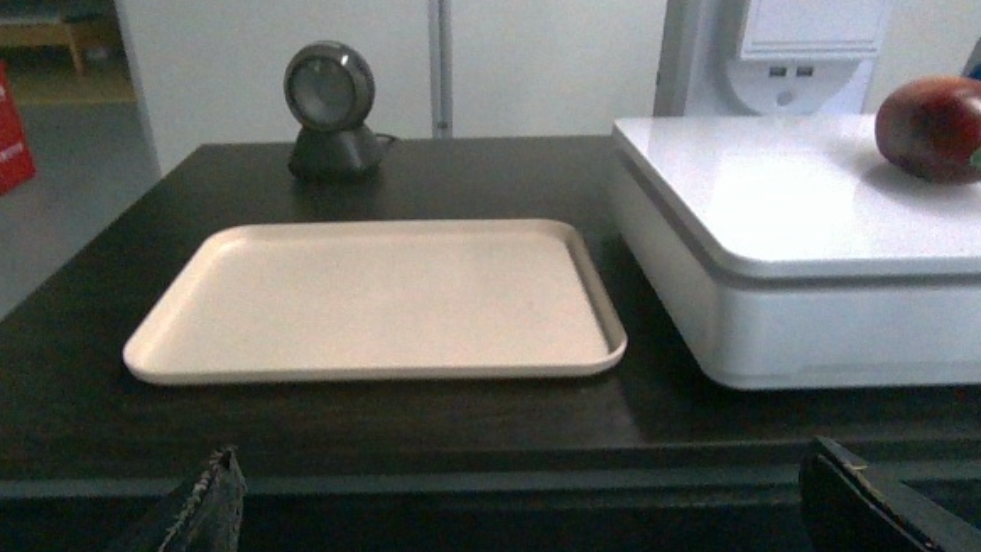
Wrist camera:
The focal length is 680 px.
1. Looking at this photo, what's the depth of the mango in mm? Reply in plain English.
Close to 385 millimeters.
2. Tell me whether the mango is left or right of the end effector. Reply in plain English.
That's right.
